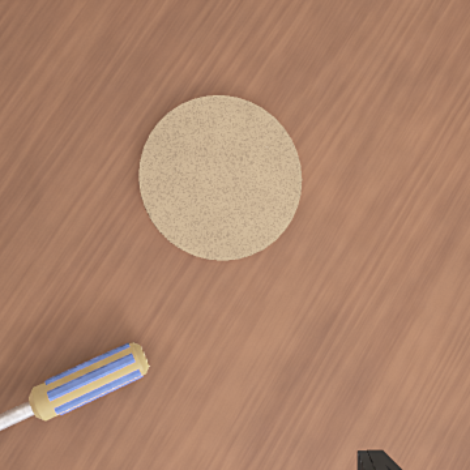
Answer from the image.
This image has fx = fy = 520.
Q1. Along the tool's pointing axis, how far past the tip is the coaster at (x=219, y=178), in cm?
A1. 17 cm

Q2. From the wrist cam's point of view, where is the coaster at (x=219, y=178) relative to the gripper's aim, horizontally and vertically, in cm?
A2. 0 cm to the right, then 7 cm up

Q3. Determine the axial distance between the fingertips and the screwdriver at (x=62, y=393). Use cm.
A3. 13 cm

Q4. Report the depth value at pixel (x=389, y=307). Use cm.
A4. 32 cm

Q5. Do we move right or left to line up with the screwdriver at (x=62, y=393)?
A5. Left

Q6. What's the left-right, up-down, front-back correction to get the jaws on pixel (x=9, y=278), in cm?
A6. 10 cm to the left, then 2 cm up, then 15 cm forward

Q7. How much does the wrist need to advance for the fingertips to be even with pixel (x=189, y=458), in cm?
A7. 16 cm

